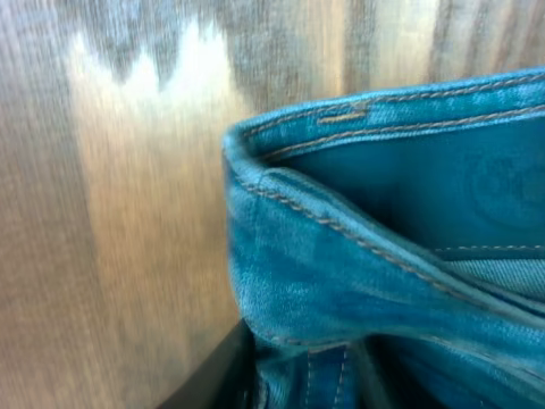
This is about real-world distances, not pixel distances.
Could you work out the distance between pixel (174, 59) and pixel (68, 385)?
About 11.3 centimetres.
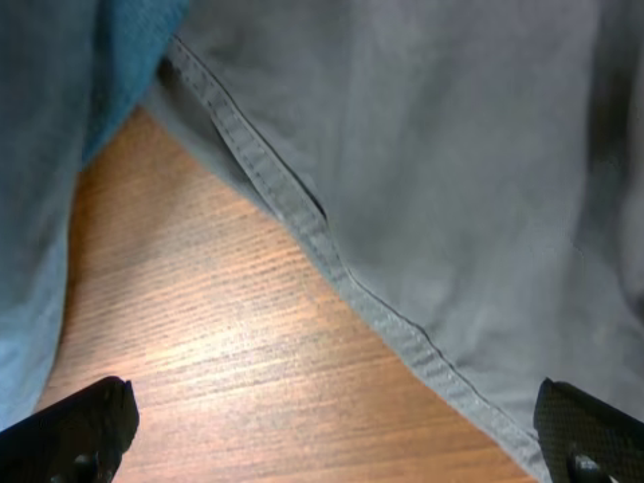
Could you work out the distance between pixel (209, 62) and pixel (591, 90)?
About 10.1 centimetres.
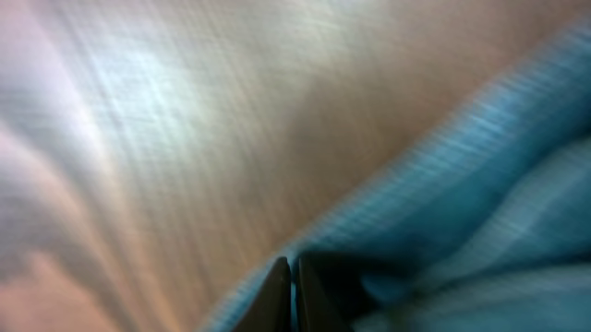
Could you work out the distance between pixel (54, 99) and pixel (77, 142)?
About 1.6 centimetres.
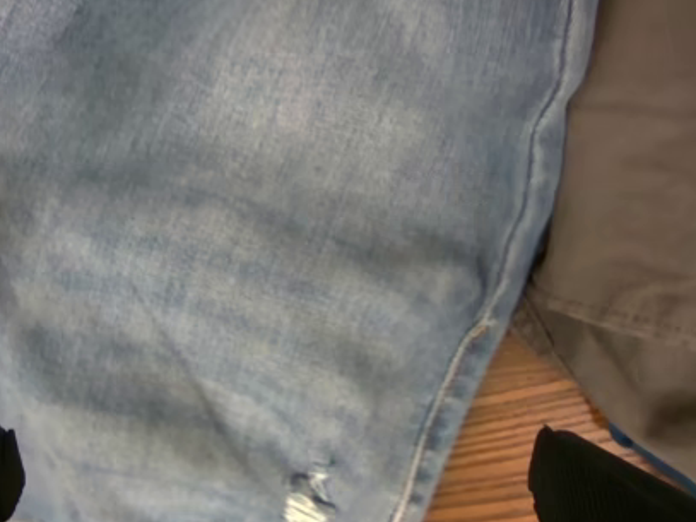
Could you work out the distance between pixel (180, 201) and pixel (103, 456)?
About 11.8 centimetres.
